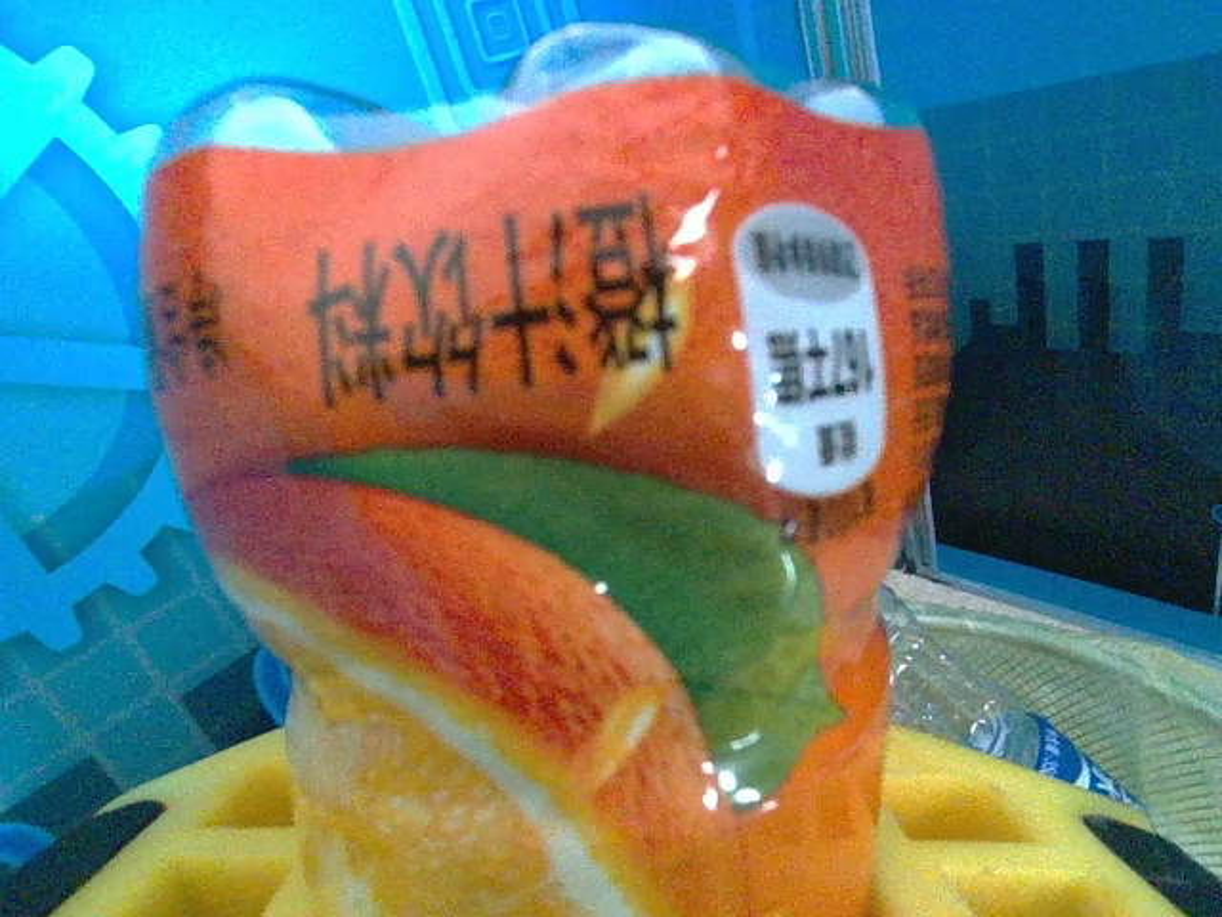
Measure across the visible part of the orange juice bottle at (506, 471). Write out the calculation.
Physical size: about 6.0 cm
Edge pixels: (178, 471), (927, 471)
Size in pixels = 927 - 178 = 749 px
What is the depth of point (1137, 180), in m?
0.477
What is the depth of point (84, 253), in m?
0.314
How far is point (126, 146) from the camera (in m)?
0.317
